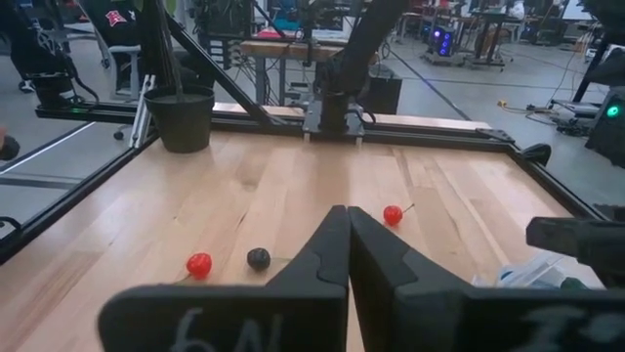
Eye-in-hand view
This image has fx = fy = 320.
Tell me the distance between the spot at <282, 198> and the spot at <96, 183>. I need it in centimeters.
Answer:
29.1 cm.
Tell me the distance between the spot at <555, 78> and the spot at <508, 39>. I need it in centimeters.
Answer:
126.6 cm.
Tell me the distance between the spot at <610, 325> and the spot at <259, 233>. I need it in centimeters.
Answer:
38.6 cm.
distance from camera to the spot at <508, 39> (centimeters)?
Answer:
535.6 cm.
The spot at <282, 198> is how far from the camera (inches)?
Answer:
18.6 in.
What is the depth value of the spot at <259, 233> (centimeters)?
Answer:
40.2 cm.
